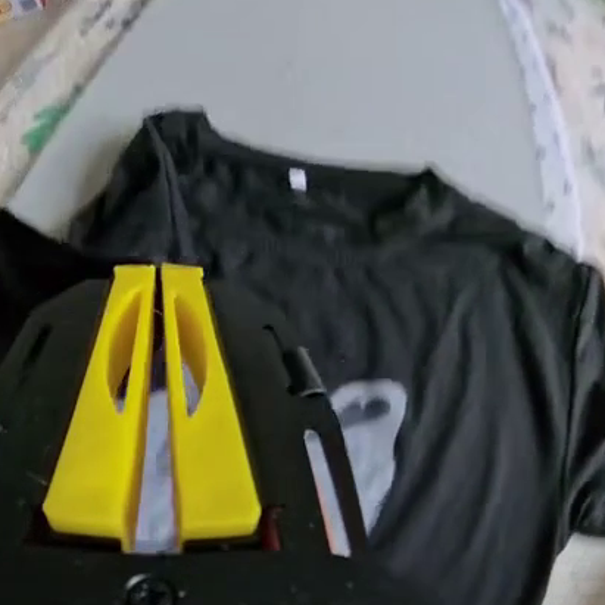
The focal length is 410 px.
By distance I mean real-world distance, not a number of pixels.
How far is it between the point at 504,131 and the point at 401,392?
0.282 m

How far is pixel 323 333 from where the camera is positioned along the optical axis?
0.281 meters

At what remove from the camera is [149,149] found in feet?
0.954

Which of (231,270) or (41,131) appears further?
(41,131)

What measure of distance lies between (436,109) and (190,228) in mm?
268

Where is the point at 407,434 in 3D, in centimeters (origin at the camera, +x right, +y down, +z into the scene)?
(7.1, 8.4, 26.9)

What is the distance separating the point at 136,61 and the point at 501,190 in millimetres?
375

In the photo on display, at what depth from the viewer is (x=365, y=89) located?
1.233ft

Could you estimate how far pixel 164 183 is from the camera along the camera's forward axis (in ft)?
0.910

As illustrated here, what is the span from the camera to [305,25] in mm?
407

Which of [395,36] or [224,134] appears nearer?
[224,134]

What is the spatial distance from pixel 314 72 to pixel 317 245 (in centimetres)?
19.6

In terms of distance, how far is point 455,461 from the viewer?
0.268 meters

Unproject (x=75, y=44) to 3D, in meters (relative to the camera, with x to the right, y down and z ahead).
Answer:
(-0.261, -0.329, 0.400)

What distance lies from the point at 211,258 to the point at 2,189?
0.232 m

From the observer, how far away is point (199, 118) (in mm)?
311

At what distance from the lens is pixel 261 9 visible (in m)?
0.412

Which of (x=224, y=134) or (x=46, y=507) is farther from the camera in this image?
(x=224, y=134)

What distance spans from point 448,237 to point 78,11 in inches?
21.96

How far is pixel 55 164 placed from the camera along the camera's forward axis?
0.998 feet

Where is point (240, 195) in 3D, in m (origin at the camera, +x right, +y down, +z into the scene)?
(-0.044, -0.081, 0.306)

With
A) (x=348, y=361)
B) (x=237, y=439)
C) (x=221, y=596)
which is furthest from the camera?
(x=348, y=361)

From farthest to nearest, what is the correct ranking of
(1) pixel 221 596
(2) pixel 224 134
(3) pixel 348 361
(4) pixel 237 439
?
(2) pixel 224 134 > (3) pixel 348 361 > (4) pixel 237 439 > (1) pixel 221 596
